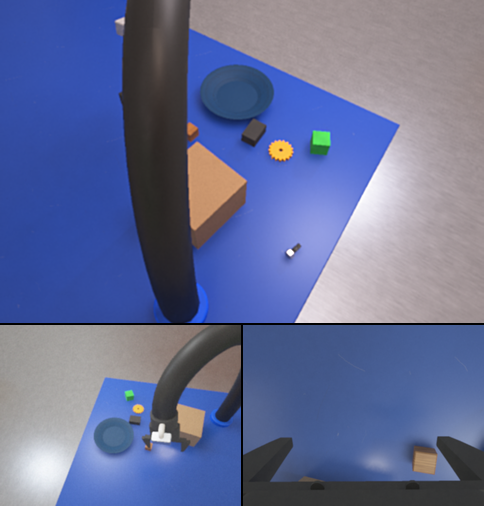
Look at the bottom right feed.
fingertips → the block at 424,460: 5.1 in
